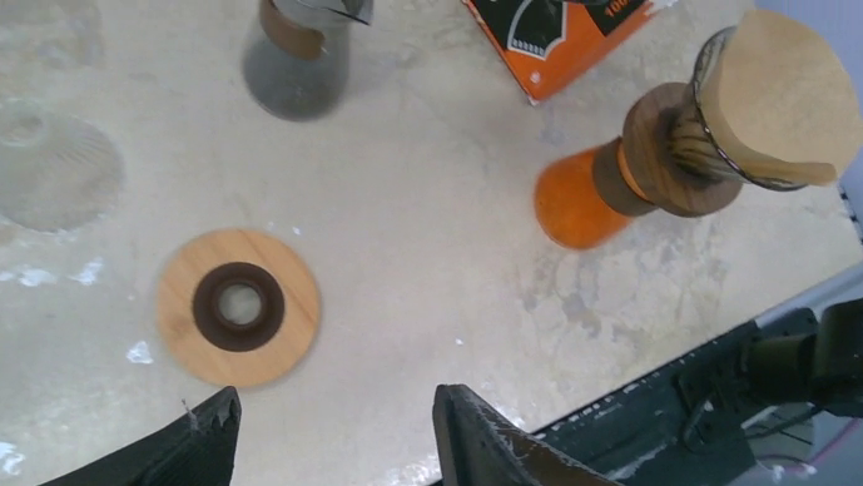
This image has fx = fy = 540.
Input: Relative to the hand, does the brown paper coffee filter at (779, 100) fall on the left or right?
Output: right
Input: the depth at the brown paper coffee filter at (779, 100) in cm?
Output: ~30.6 centimeters
